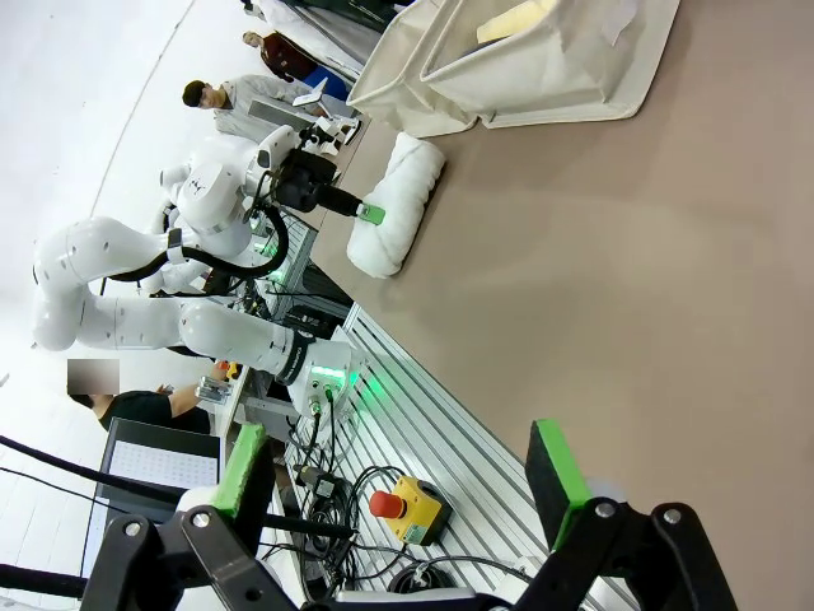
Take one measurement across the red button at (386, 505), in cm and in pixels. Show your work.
Real size ≈ 4.8 cm
Opposite edges: (370, 502), (404, 509)
Size in pixels = √((404 − 370)² + (509 − 502)²) = 35 px
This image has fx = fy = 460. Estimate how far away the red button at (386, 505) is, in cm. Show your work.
Depth = focal length × real size ÷ size in pixels = 460 × 4.8 ÷ 35 = 63.1 cm
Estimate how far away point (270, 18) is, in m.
1.776
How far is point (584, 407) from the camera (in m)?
0.330
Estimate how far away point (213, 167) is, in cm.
63.9
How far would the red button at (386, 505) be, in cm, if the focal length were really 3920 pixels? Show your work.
Depth = focal length × real size ÷ size in pixels = 3920 × 4.8 ÷ 35 = 537.6 cm
